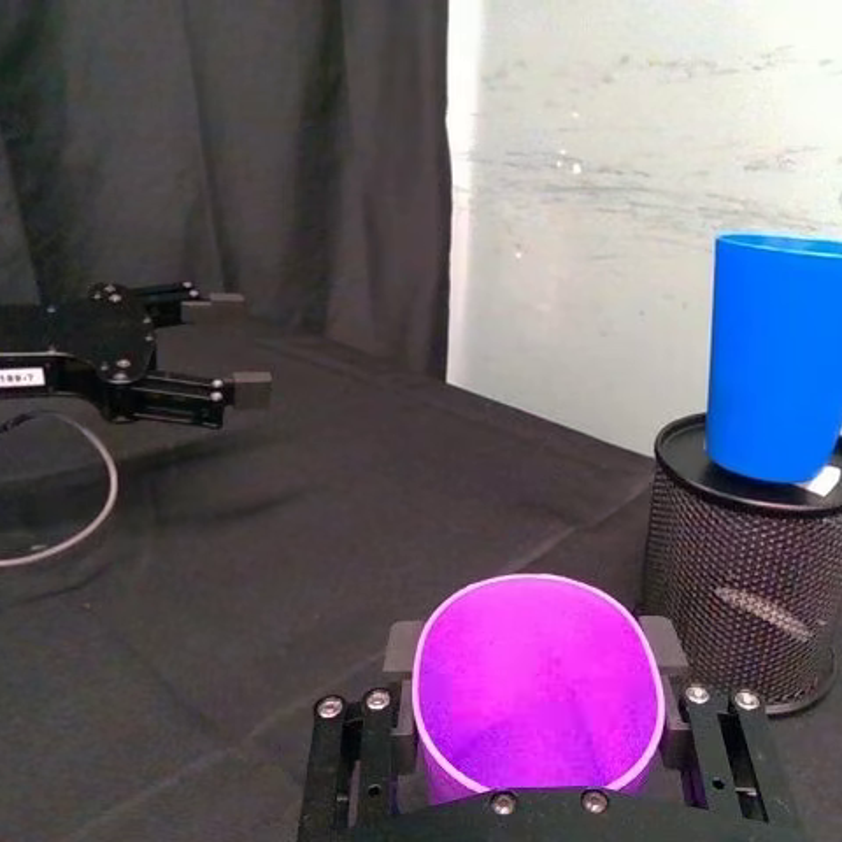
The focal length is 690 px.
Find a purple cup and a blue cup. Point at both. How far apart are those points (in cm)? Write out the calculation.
Purple cup: pixel (537, 692), depth ≈ 16.8 cm
Blue cup: pixel (802, 306), depth ≈ 21.6 cm
Offset in the image plane ≈ 13.5 cm
Depth offset = 21.6 − 16.8 = 4.8 cm
Straight-line distance = √(offset in the image plane² + depth offset²) = √(13.5² + 4.8²) = 14.3 cm
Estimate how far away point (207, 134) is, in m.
0.762
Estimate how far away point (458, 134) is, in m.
0.945
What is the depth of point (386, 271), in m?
0.942
